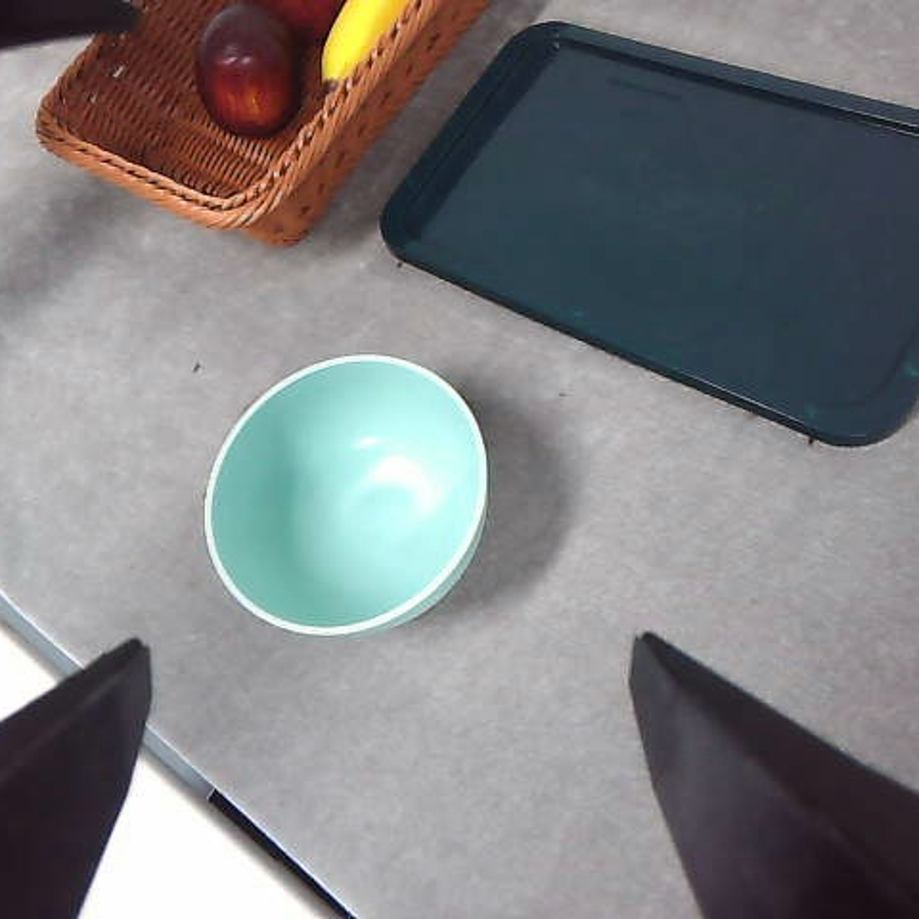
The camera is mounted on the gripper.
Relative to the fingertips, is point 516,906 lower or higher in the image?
Lower.

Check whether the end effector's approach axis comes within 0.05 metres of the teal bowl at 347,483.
No.

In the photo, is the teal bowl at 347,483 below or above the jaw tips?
Above.

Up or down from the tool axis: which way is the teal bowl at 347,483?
Down.

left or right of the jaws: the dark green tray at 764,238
Right.

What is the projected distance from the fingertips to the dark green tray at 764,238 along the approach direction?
29.3 centimetres.

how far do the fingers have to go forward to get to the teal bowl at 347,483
27.0 centimetres.

